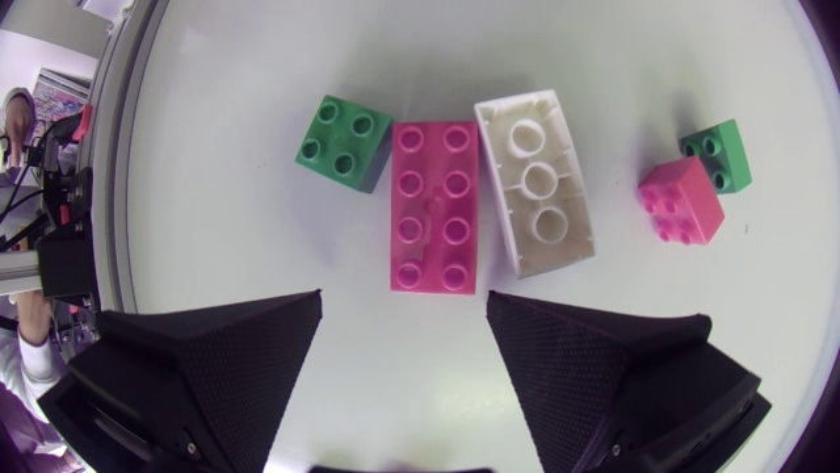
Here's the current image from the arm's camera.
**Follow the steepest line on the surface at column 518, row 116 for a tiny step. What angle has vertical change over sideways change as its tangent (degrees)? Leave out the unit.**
9

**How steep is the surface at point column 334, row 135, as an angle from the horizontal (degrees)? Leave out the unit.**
2

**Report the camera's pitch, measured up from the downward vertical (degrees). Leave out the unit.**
9

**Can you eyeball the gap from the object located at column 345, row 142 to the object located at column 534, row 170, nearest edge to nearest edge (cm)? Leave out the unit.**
3

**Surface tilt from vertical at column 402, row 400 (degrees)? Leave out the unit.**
90

